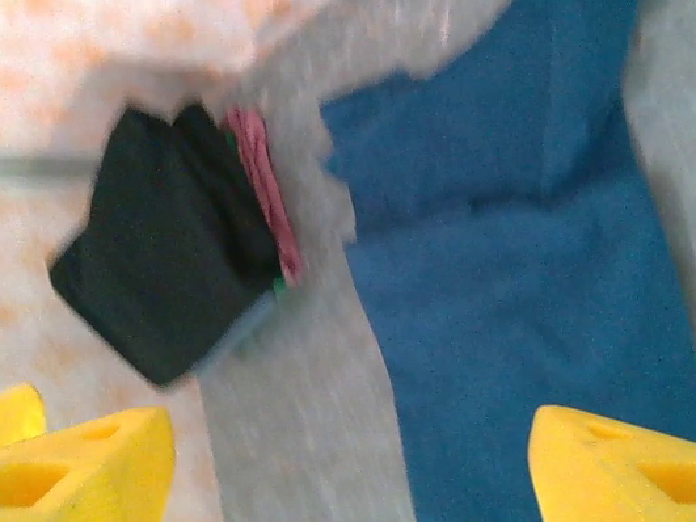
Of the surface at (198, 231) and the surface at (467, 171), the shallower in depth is the surface at (467, 171).
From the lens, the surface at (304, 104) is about 19.0 in away.
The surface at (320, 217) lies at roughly 19.1 in from the camera.
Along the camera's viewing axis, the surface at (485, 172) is 13.0 in out.
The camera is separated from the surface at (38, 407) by 10.9 in.
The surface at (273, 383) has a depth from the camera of 22.8 in.
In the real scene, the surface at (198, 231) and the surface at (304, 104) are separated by 6.1 in, point to point.
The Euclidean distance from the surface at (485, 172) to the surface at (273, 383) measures 14.2 in.
